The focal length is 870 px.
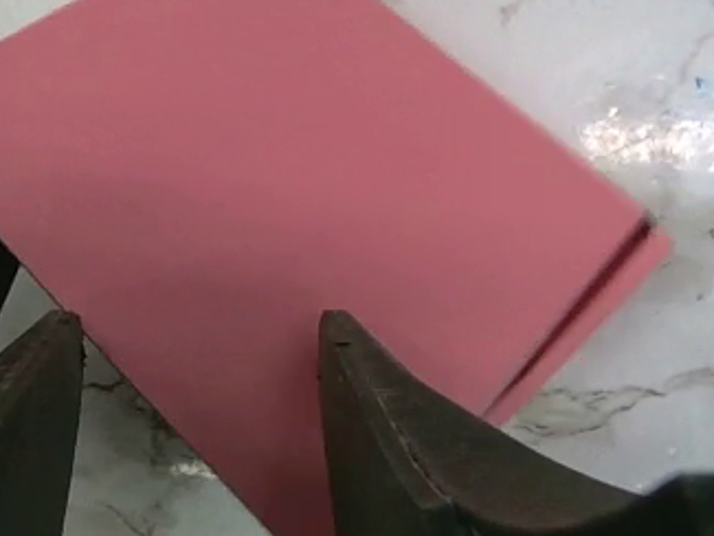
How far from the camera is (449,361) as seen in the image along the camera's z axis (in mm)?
159

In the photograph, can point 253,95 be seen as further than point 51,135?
Yes

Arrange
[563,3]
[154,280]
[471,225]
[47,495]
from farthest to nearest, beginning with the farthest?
[563,3] > [471,225] > [154,280] > [47,495]

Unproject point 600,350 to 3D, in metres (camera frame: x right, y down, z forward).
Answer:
(0.058, 0.020, 0.219)

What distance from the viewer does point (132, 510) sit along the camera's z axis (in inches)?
9.35

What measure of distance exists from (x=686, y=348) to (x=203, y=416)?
0.403 feet

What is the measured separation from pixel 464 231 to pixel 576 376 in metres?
0.064

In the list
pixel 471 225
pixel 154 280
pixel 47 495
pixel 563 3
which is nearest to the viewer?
pixel 47 495

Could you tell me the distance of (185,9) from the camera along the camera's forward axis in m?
0.185

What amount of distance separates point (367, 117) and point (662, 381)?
0.097 m

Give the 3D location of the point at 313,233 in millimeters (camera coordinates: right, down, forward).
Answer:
(-9, -7, 164)

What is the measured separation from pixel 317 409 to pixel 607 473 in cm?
9.5

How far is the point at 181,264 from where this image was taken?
0.508ft

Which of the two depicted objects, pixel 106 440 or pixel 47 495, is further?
pixel 106 440

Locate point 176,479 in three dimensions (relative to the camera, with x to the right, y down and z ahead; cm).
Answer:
(-5.0, 5.8, 23.6)

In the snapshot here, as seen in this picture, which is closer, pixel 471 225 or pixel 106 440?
pixel 471 225

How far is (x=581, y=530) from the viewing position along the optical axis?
1.74 inches

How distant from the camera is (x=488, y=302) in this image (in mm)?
167

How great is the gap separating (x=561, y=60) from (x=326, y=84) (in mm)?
68

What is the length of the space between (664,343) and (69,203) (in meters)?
0.143

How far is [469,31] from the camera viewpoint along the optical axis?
0.734 feet

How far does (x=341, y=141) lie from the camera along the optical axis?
0.179m

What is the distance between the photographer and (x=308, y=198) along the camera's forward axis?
0.169 m
